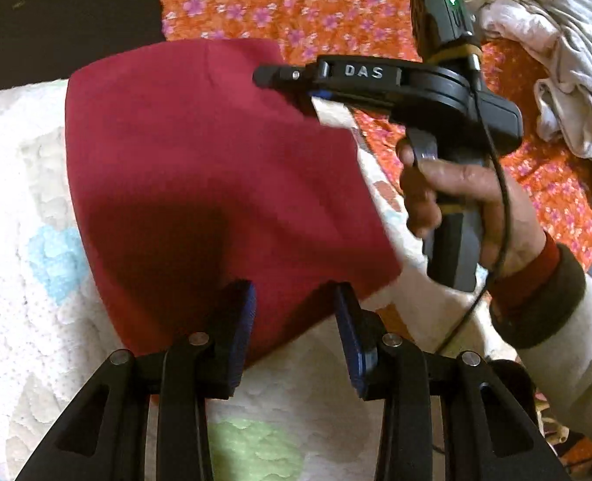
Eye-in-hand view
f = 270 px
Question: Work out which of point (387, 32) and point (466, 54) is closer to the camera. Tell me briefly.
Answer: Point (466, 54), by the look of it.

Question: Is point (360, 145) more in the foreground than point (518, 132)?
Answer: No.

Question: depth from camera for point (419, 189)
Answer in cm. Tell me briefly.
Answer: Roughly 14.8 centimetres from the viewpoint.

Question: Taking 11 centimetres as the threshold, is point (366, 348) beyond it from the camera?
Answer: No.

Question: Straight-line distance, point (466, 54) to point (518, 132), in cm? Tell me briefly.
Answer: roughly 5.2 centimetres

Question: please estimate depth for point (223, 23)
Answer in cm. Tell me briefly.
Answer: Approximately 29.0 centimetres.

Question: What distance is there between point (360, 145) and point (419, 189), in cm? Tell me briefly.
Answer: It's about 32.6 centimetres.

